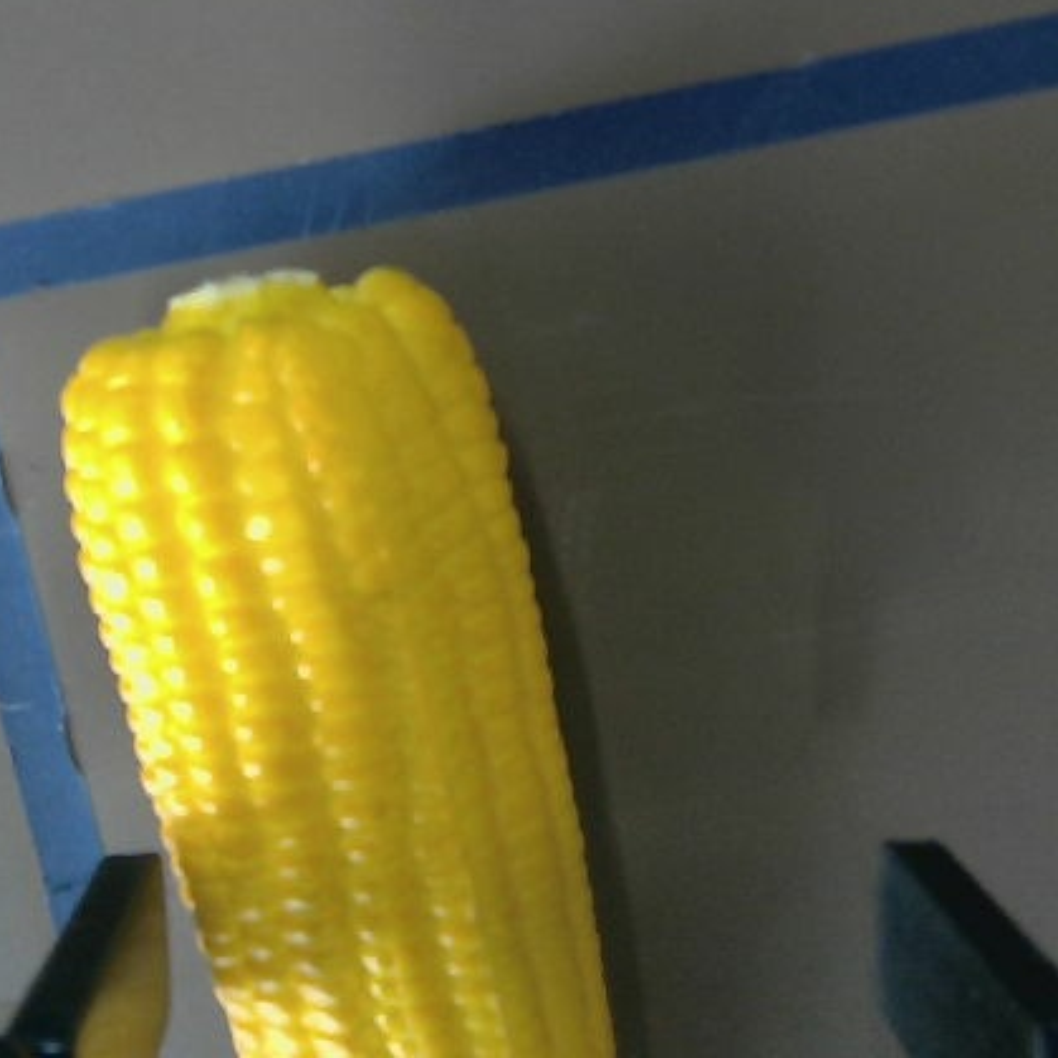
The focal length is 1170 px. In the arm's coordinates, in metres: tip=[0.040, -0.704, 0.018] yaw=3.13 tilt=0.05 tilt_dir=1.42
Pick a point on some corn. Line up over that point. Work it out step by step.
Corn: pixel (299, 529)
Going straight down, the gripper lands at: (511, 875)
Offset right in the image ≈ -0.025 m
Offset up in the image ≈ 0.056 m
Image right, in the arm's axes = (cos(yaw), sin(yaw)) = (cos(3.13), sin(3.13)) = (-1.000, 0.012)
Image up, in the arm's axes = (-sin(yaw), cos(yaw)) = (-0.012, -1.000)
Move = offset right × image right + offset up × image up = -0.025 × (-1.000, 0.012) + 0.056 × (-0.012, -1.000) = (0.024, -0.056) m
Target = tip + move = (0.040, -0.704) + (0.024, -0.056) = (0.064, -0.760) m
Length of the move = √(0.024² + (-0.056)²) = 0.061 m
Lined up to begin with (within 0.02 m)? 0.061 ≥ 0.02, so no
